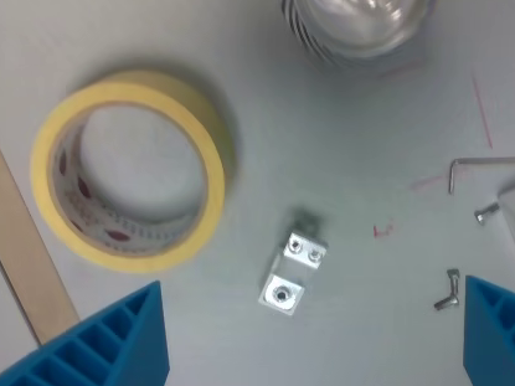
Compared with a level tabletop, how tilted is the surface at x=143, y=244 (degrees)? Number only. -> 87
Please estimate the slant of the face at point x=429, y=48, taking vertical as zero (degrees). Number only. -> 90
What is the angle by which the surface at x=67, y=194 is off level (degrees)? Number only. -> 88
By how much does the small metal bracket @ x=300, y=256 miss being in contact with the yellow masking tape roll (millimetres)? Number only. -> 41
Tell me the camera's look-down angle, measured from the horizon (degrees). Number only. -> 73
